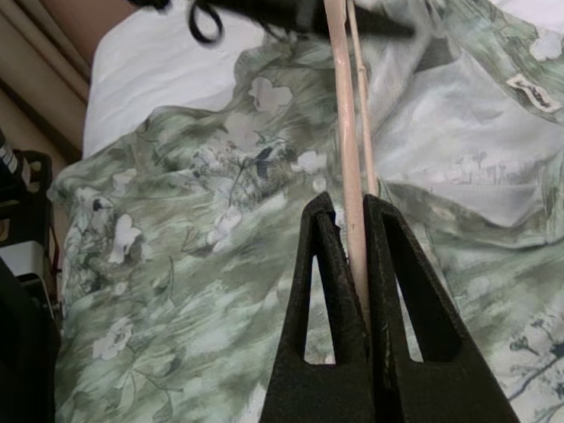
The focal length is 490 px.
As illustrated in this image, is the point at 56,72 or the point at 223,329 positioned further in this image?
the point at 56,72

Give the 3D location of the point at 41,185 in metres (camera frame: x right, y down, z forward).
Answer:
(-0.319, -0.033, 0.680)

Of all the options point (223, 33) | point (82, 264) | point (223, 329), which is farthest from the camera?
point (223, 33)

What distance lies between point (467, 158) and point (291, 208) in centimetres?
14.9

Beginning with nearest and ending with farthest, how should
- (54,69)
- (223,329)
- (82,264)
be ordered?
(223,329), (82,264), (54,69)

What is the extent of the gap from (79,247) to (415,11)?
0.41m

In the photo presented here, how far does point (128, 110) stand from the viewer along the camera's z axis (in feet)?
2.27

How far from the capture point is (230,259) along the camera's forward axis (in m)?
0.41

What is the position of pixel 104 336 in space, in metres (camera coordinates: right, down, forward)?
(-0.149, 0.106, 0.423)

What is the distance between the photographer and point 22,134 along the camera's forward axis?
1.39 meters

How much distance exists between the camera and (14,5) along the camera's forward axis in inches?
52.70

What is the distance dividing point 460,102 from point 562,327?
0.22 metres

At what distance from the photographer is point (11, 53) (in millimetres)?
1320

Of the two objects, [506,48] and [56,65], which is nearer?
[506,48]

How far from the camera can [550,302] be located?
276mm

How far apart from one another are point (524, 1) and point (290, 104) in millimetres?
254

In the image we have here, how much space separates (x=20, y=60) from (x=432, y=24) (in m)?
1.23

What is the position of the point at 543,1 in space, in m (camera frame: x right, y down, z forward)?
(0.256, -0.205, 0.469)

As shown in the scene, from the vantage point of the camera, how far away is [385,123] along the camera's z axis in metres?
0.44

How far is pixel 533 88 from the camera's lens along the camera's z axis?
40.1 cm

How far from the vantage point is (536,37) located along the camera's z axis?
1.393ft

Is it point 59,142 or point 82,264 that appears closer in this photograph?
point 82,264

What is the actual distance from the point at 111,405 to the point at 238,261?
14.6 cm
